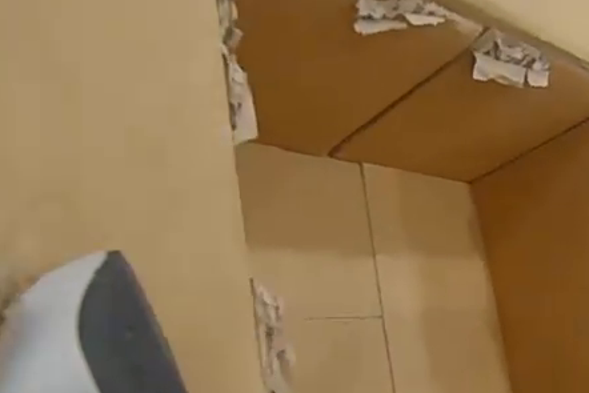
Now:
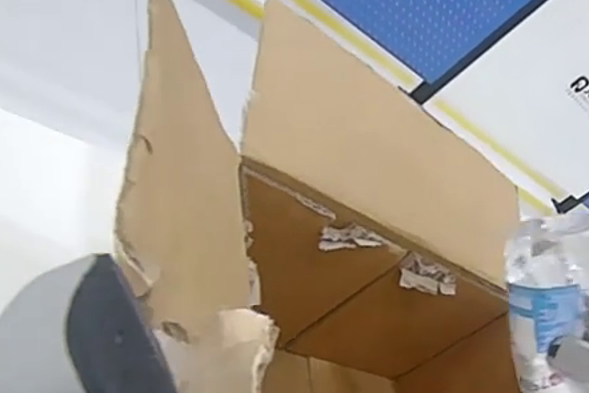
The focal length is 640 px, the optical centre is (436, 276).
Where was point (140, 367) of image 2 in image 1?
on the gripper
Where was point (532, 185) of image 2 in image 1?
out of view
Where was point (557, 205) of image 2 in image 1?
out of view
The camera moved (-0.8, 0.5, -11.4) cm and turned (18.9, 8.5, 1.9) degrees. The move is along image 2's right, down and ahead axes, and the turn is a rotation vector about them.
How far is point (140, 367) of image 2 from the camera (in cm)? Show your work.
Same point in image 1: it moves with the camera, so can't triangulate
Depth by eye ≈ 10.2 cm
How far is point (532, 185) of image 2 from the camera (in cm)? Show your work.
Same point in image 1: out of view, so can't triangulate
Depth by eye ≈ 371.6 cm
